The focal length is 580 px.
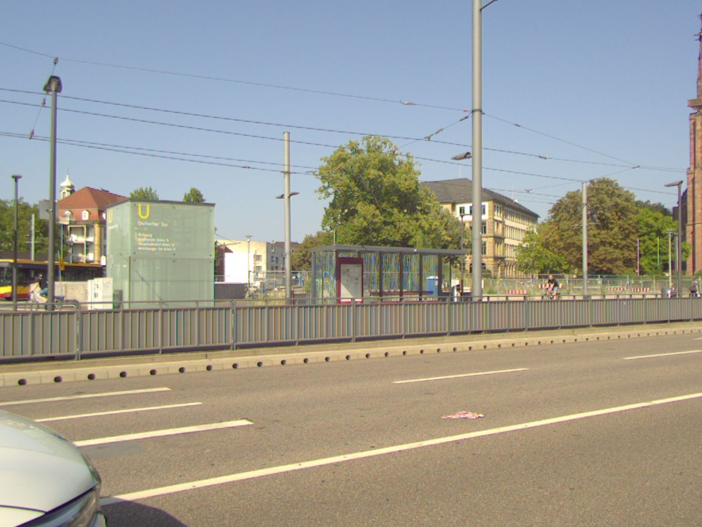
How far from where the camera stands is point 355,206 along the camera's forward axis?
74262 mm

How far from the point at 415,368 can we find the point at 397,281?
698 inches

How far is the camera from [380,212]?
244 ft

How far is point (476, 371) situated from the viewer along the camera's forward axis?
9.36 metres

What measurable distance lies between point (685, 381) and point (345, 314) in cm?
646

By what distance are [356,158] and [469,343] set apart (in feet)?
212

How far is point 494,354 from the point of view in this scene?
11.8 meters

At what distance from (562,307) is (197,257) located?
43.7 ft

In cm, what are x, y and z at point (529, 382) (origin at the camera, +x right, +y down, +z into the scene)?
(247, 160, 819)

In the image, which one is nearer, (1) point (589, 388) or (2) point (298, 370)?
(1) point (589, 388)

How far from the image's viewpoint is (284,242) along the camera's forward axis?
23.8m

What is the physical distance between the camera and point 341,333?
13.1 m

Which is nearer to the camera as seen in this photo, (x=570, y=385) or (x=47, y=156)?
(x=570, y=385)

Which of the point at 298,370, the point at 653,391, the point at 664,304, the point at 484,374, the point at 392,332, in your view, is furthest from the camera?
the point at 664,304

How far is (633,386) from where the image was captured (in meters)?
8.07

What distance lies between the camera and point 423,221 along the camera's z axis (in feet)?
260

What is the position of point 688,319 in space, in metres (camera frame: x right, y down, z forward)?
(11.60, 1.86, 20.71)

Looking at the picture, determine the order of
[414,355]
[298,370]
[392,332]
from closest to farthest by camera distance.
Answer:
[298,370] < [414,355] < [392,332]

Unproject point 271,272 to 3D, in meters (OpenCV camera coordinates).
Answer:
(-5.21, 0.52, 37.44)

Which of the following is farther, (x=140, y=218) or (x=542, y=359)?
(x=140, y=218)

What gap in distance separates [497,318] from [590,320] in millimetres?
4360

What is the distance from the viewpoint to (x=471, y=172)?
1526cm

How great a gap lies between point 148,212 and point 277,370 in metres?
13.3
